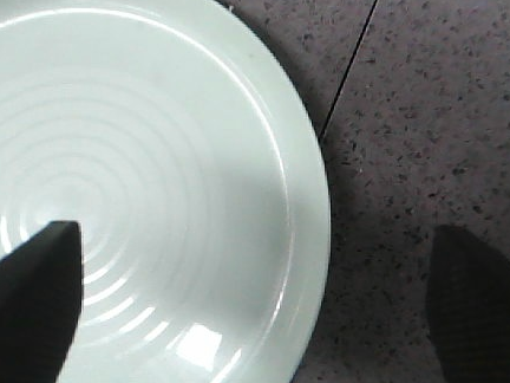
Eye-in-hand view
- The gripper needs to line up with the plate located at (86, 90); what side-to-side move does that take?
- 66 mm to the left
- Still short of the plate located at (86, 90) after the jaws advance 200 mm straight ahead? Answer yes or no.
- no
